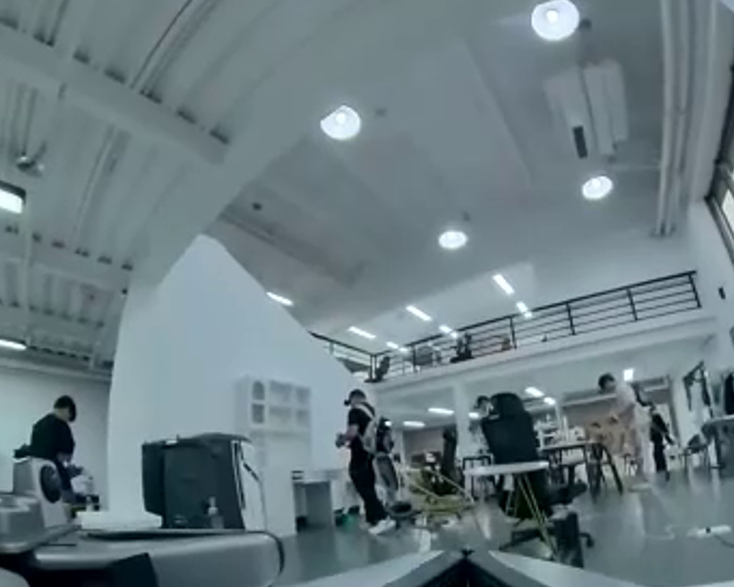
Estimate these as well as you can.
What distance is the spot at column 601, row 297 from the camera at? Depth: 201.7 inches.
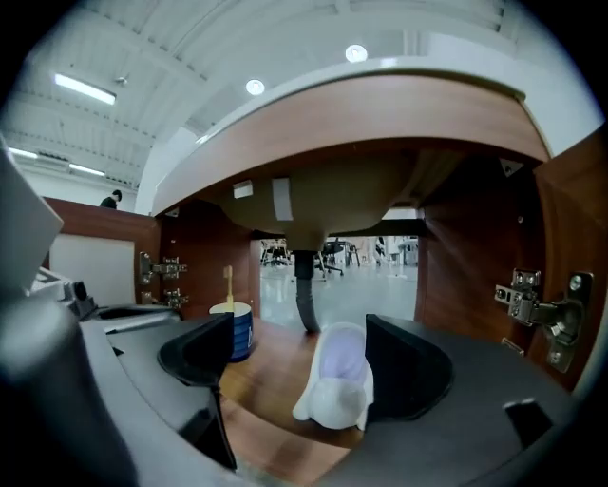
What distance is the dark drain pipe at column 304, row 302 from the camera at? Depth: 10.5 inches.
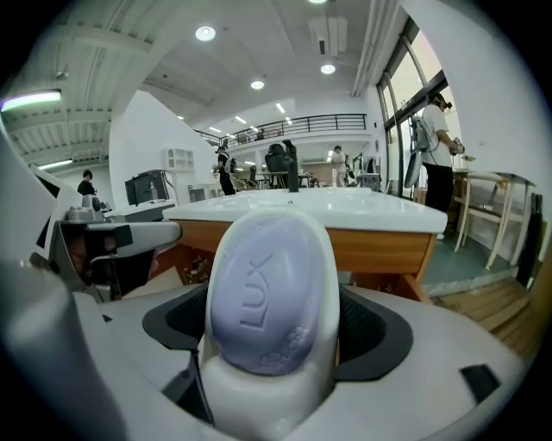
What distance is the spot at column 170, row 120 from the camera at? Depth: 101.4 inches.
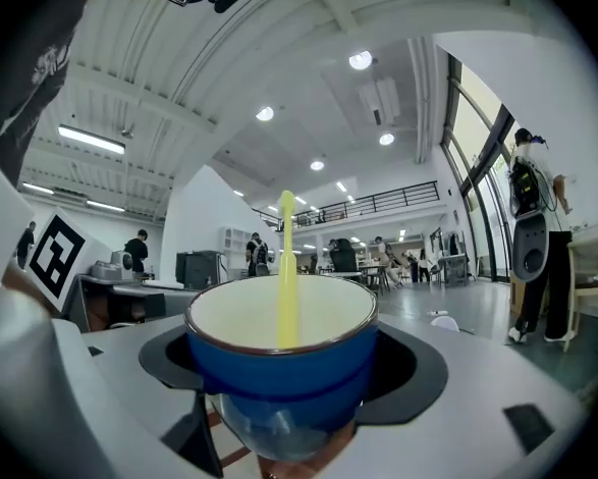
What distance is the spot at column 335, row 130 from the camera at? Depth: 188.1 inches.
